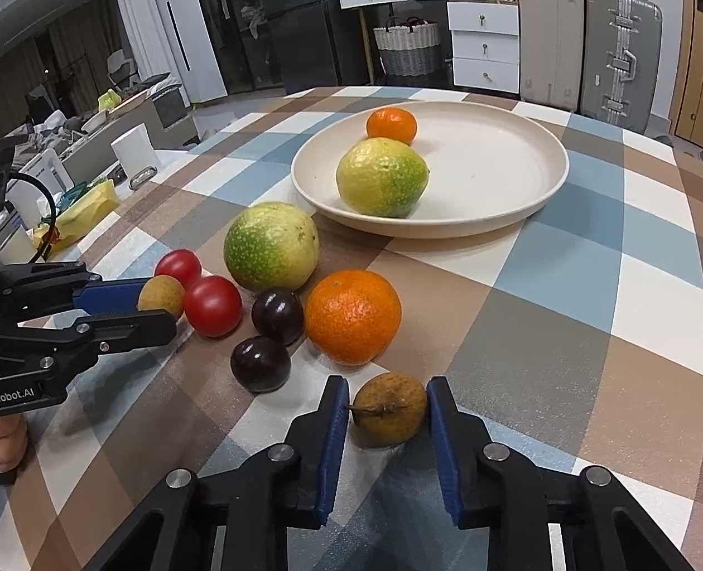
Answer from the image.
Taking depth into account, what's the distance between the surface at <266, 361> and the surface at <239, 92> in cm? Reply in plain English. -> The straight-line distance between the surface at <266, 361> and the surface at <239, 92> is 326.9 cm.
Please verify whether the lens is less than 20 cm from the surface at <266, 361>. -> yes
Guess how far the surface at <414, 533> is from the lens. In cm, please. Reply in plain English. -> The camera is separated from the surface at <414, 533> by 9.6 cm.
